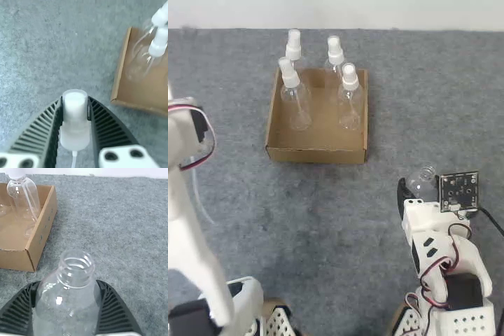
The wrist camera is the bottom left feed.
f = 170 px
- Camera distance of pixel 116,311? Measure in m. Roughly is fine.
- 0.09 meters
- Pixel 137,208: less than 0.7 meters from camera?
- yes
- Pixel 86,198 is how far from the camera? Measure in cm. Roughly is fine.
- 40 centimeters
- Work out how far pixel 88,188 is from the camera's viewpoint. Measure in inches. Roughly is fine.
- 17 inches
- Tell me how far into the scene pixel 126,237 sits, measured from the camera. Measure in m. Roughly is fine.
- 0.32 meters
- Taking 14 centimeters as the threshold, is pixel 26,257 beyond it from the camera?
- yes
